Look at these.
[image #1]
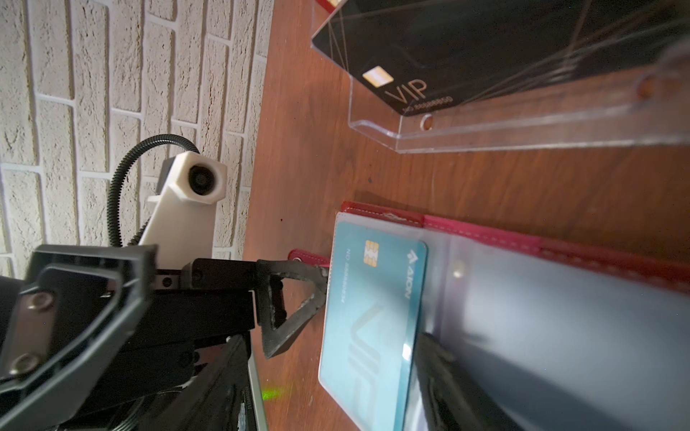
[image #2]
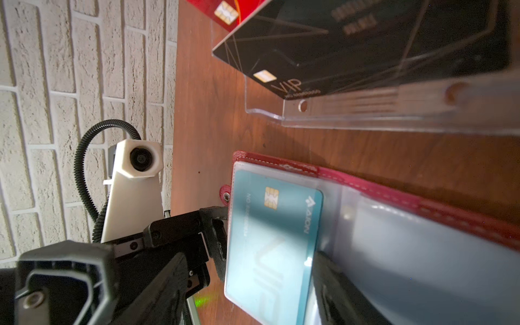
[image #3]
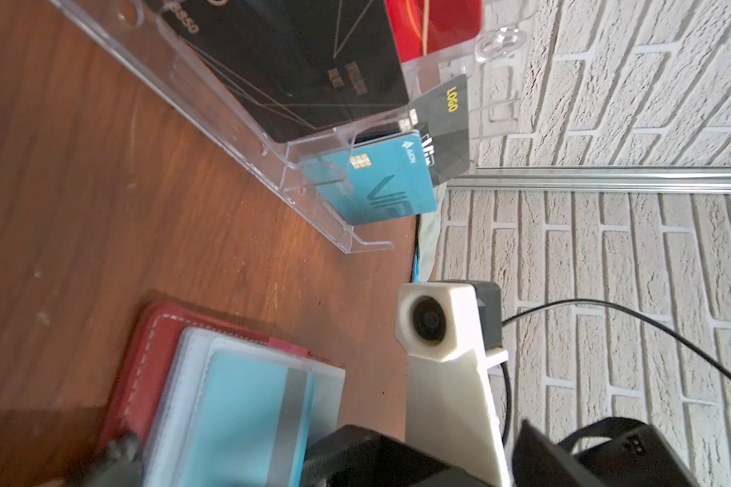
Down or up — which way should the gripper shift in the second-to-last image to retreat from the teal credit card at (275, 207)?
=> Down
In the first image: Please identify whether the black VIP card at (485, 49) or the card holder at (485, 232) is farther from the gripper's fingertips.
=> The black VIP card
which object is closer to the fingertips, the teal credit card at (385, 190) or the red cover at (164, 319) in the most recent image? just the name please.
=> The red cover
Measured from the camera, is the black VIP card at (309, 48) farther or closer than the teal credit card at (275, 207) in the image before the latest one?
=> Closer
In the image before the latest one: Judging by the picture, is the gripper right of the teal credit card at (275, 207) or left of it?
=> Left
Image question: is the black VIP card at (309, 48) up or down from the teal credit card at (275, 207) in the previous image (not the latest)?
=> Up
